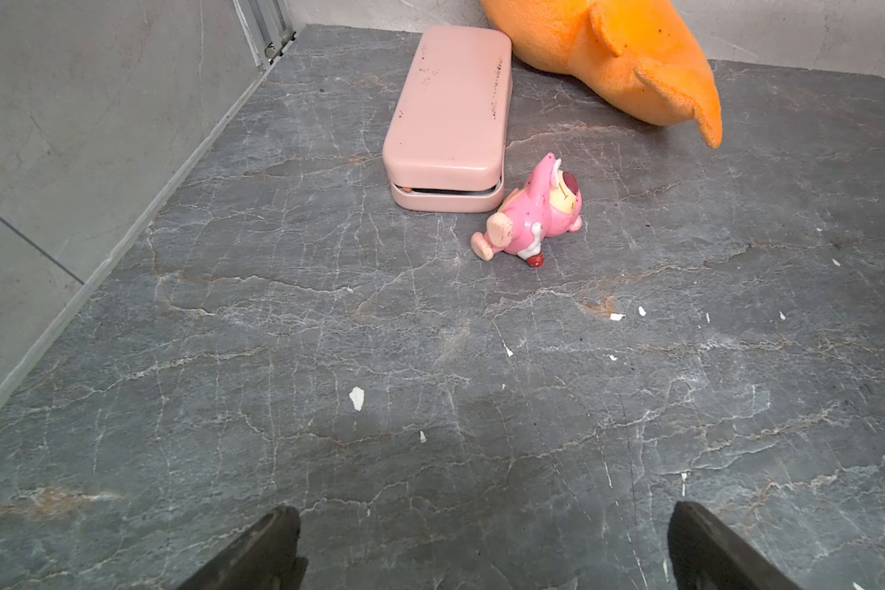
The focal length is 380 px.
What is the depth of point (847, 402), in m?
0.170
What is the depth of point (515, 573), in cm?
13.4
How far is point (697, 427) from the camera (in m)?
0.163
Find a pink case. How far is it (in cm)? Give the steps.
Pixel: (443, 153)
Edges: (393, 115), (506, 123)
Size in pixels = √((506 − 393)² + (123 − 115)²) = 113 px
True size ≈ 6.8 cm
Depth = focal length × true size / size in pixels = 380 × 6.8 / 113 = 22.9 cm
